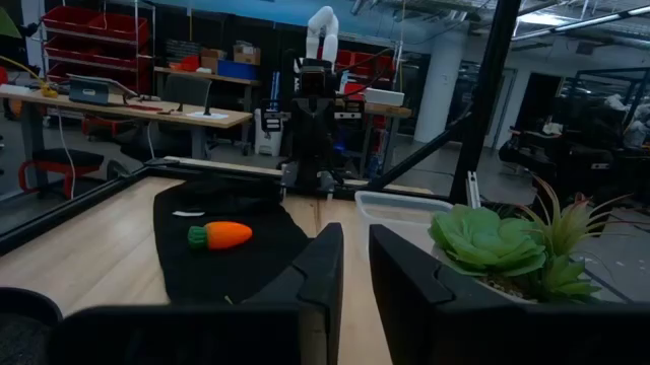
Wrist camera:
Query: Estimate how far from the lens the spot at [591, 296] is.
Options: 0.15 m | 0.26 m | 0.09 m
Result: 0.26 m
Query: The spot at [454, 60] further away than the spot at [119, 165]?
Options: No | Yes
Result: Yes
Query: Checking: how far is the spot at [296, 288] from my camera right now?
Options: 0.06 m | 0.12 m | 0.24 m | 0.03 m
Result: 0.06 m
